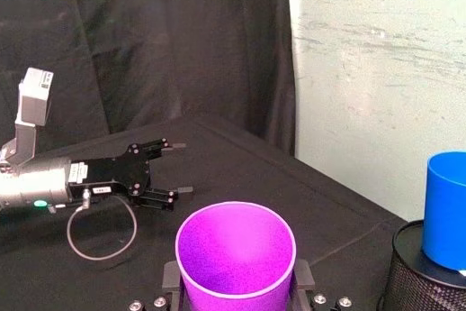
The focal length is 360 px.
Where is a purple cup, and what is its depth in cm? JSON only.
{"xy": [236, 281], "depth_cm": 18.2}
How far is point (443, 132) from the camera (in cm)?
67.5
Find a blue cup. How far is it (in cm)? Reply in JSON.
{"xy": [462, 208], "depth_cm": 25.3}
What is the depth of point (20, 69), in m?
0.724
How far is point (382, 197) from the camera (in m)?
0.860
